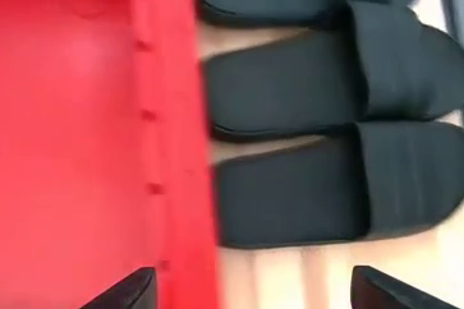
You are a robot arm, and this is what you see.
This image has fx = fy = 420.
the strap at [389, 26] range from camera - 36 centimetres.
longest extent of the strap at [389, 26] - 10 centimetres.
